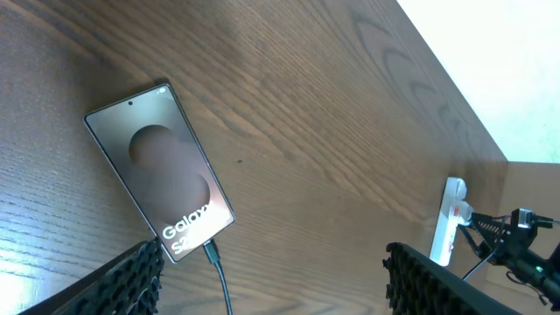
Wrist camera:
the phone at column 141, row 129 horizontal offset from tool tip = 12.6 cm to the left
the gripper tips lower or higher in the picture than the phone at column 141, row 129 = lower
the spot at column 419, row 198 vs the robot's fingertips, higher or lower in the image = higher
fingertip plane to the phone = 16.9 cm
